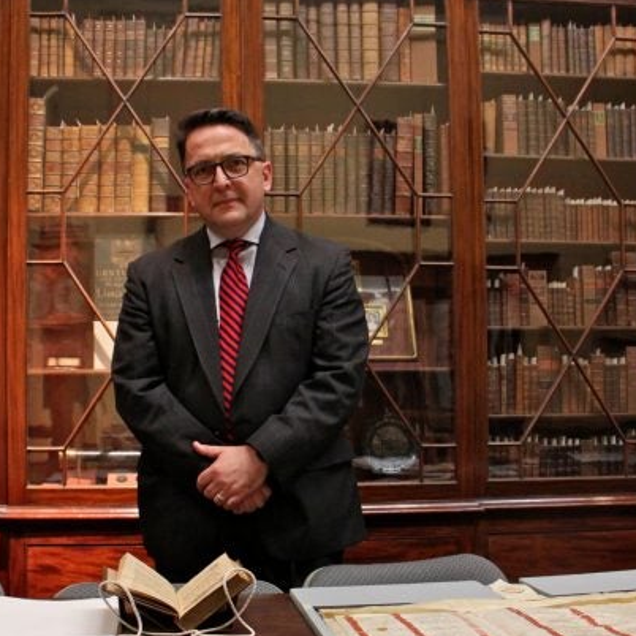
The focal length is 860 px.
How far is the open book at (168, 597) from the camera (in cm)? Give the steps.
Edges: (101, 583), (252, 585)
Physical size ~ 22.2 cm
Apparent size = sqrt((252 - 101)**2 + (585 - 583)**2) = 151 px
Depth = focal length * physical size / apparent size = 860 * 22.2 / 151 = 126.4 cm
